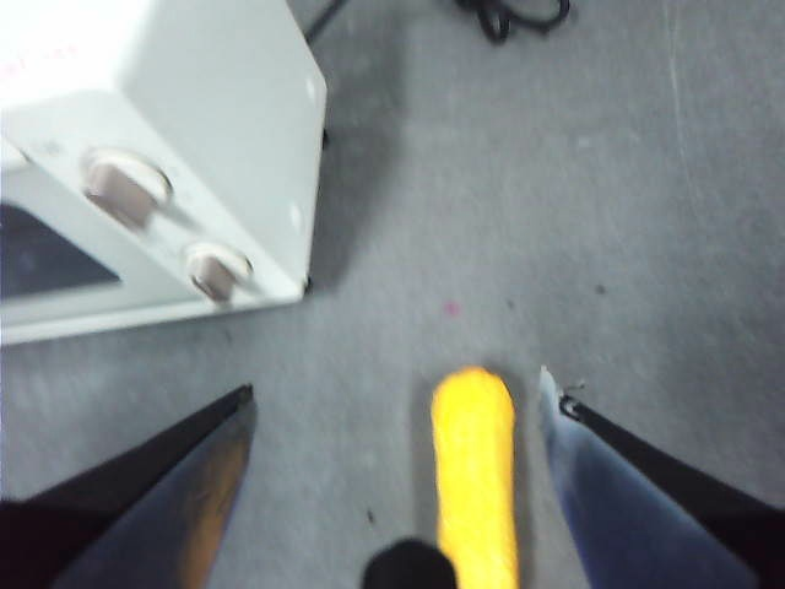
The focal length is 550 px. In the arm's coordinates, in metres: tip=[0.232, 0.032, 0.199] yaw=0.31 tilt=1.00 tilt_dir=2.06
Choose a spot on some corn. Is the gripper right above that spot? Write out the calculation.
Corn: pixel (475, 471)
Going straight down, the gripper lands at: (494, 556)
Error right in the image ≈ -0.005 m
Error up in the image ≈ 0.037 m
Image right, in the arm's axes = (cos(yaw), sin(yaw)) = (cos(0.31), sin(0.31)) = (0.952, 0.305)
Image up, in the arm's axes = (-sin(yaw), cos(yaw)) = (-0.305, 0.952)
Move = error right × image right + error up × image up = -0.005 × (0.952, 0.305) + 0.037 × (-0.305, 0.952) = (-0.016, 0.034) m
Target = tip + move = (0.232, 0.032) + (-0.016, 0.034) = (0.216, 0.066) m
Length of the move = √((-0.016)² + 0.034²) = 0.038 m
Lined up (within 0.02 m)? 0.038 ≥ 0.02, so no
